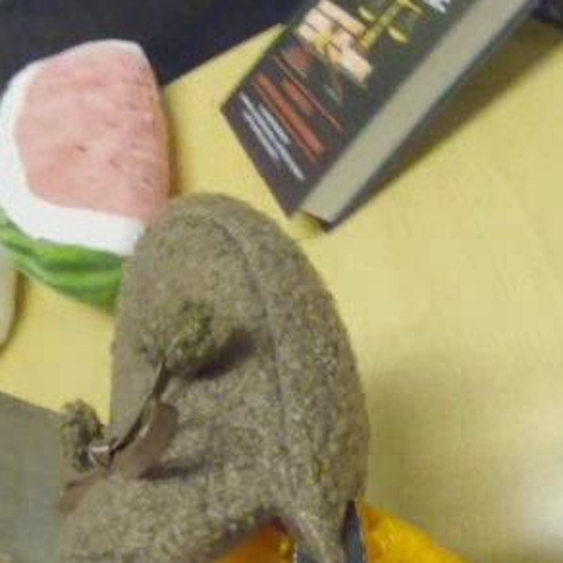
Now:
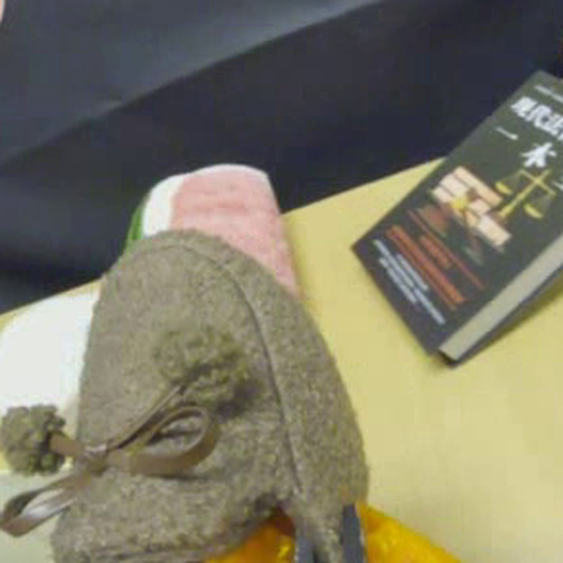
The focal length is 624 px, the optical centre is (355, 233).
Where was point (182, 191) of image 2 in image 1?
[39, 76]
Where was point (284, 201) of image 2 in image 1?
[162, 72]
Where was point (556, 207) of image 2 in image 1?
[422, 25]
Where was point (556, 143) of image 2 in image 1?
out of view
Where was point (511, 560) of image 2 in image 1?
[394, 468]
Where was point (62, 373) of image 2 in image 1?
out of view
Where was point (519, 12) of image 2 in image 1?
out of view
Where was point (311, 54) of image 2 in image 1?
out of view
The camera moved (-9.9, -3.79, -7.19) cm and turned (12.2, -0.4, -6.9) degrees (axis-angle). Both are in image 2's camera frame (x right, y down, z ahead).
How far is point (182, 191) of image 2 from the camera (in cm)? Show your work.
In image 1: (39, 76)
Lens distortion: too large to triangulate
Estimated depth ≈ 57.4 cm
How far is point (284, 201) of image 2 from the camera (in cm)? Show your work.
In image 1: (162, 72)
Lens distortion: too large to triangulate
Estimated depth ≈ 84.3 cm
